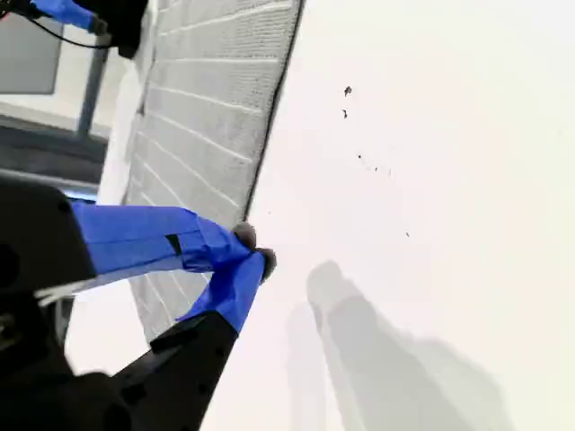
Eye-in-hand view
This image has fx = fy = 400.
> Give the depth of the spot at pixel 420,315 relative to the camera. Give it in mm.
Somewhere near 117 millimeters.
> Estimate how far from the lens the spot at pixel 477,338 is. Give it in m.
Roughly 0.102 meters.
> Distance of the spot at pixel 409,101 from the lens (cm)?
Approximately 12.7 centimeters.
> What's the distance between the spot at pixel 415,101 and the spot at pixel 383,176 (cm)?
Somewhere around 2.5 centimeters.
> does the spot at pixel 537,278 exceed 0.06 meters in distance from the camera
Yes.
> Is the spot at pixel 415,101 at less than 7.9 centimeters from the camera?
No.
